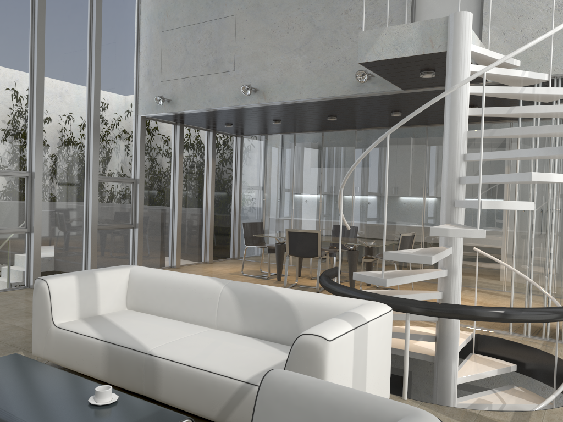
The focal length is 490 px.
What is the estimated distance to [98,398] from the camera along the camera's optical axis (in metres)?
2.26

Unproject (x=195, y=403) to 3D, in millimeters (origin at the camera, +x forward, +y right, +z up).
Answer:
(2844, -502, -1121)

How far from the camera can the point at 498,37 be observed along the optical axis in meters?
5.18

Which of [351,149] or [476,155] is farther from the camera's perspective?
[351,149]

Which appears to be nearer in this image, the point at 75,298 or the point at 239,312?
the point at 239,312

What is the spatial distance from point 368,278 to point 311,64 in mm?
3665

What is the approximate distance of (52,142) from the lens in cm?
706

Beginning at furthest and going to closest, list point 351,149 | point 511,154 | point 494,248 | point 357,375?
point 351,149 → point 494,248 → point 511,154 → point 357,375

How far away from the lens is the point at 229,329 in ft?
11.8

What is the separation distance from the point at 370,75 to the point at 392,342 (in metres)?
3.10

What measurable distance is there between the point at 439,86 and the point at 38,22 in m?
5.39

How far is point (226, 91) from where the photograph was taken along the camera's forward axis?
7.22m

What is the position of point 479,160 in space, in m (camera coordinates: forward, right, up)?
(4.08, 1.65, 0.43)

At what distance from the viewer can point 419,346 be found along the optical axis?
182 inches

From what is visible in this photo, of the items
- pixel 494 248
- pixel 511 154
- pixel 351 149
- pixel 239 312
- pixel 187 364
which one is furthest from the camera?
pixel 351 149

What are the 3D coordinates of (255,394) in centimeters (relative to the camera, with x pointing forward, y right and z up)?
(261, -14, -98)

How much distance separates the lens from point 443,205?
4.23m

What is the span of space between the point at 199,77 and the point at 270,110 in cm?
123

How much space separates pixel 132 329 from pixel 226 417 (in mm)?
1157

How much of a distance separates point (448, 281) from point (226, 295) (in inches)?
76.0

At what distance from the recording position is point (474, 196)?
7928 mm

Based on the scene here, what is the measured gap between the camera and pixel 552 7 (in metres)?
4.49

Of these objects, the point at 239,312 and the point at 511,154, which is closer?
the point at 239,312
